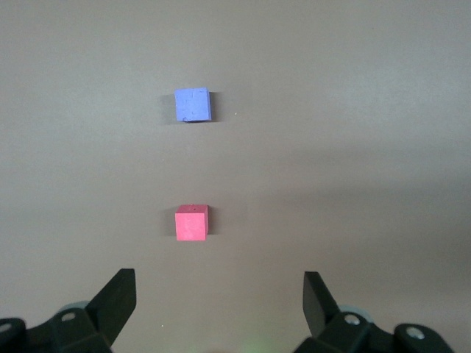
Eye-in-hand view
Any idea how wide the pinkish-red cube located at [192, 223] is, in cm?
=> 6.7 centimeters
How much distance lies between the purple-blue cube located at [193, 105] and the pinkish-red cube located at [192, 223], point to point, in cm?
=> 23.3 centimeters
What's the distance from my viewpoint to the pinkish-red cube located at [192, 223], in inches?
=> 22.9 inches
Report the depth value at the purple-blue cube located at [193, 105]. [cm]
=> 53.9 centimeters
